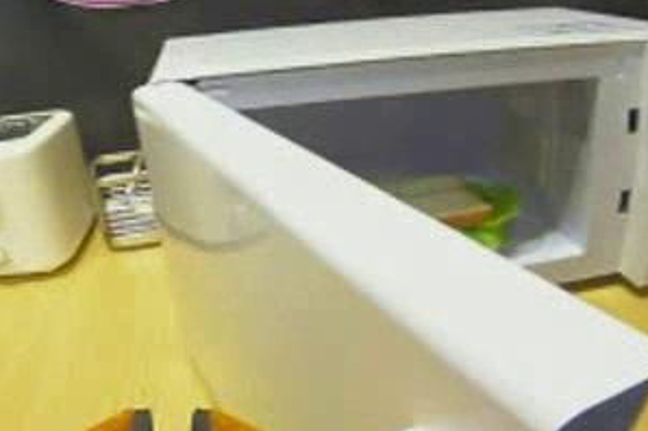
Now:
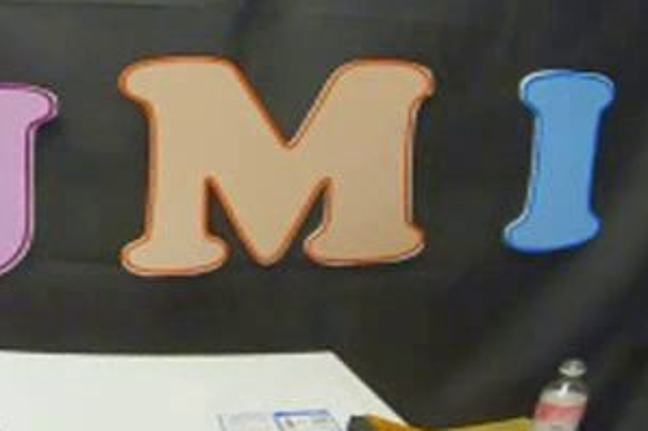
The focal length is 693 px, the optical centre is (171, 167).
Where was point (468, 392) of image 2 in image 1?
out of view
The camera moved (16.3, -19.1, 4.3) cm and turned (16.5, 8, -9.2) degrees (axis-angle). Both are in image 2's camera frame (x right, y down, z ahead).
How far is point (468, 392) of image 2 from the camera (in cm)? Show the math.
Same point in image 1: out of view, so can't triangulate
Estimated depth ≈ 73.3 cm
